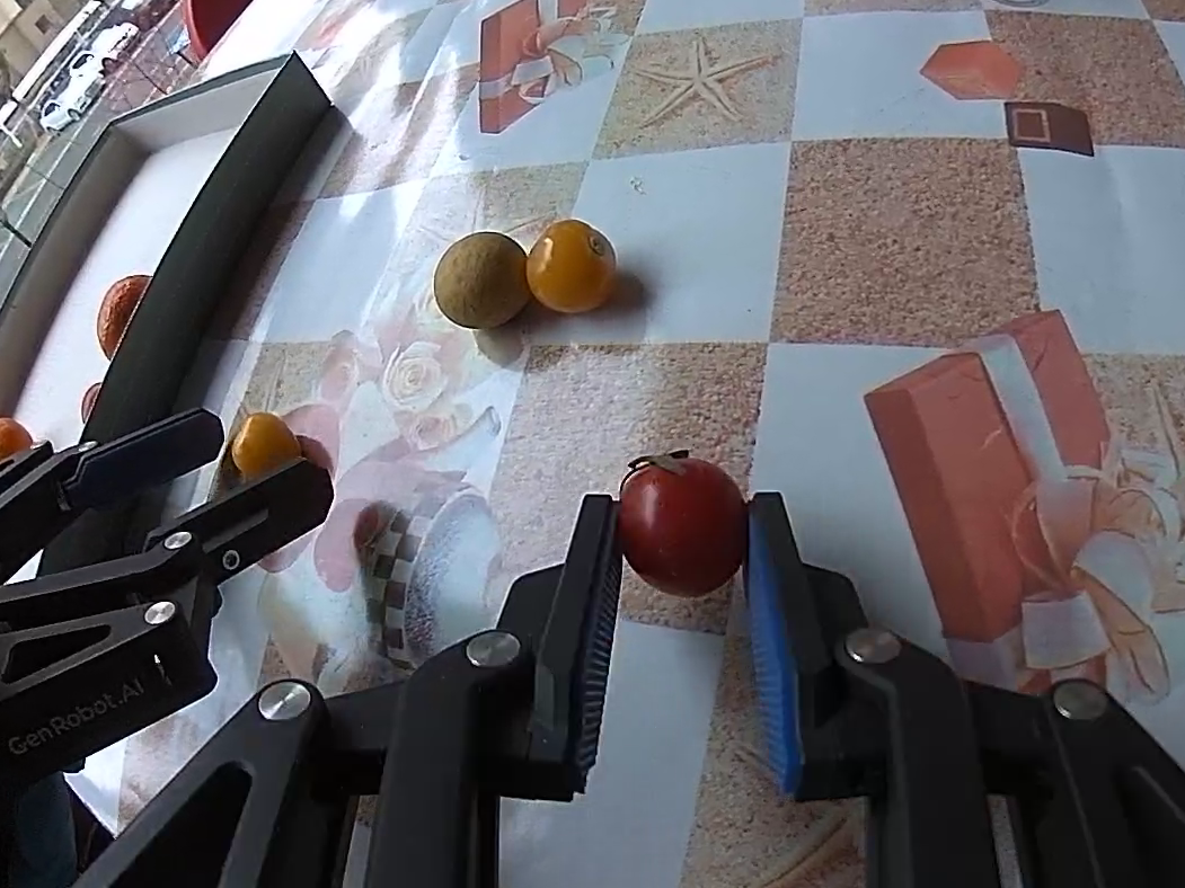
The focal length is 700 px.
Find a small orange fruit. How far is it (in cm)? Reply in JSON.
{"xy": [572, 268], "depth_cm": 16.5}
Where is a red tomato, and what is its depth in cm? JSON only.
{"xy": [679, 507], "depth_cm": 11.1}
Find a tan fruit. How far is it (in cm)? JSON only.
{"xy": [478, 283], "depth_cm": 16.8}
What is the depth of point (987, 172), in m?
0.165
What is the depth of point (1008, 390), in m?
0.137
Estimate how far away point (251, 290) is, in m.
0.233
